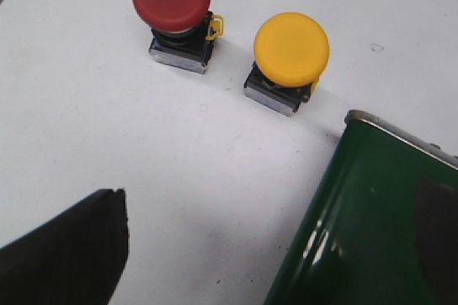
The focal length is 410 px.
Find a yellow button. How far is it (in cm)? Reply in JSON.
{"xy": [290, 40], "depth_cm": 20.3}
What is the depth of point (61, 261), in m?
0.073
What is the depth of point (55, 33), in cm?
27.0
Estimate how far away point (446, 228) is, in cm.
9.1
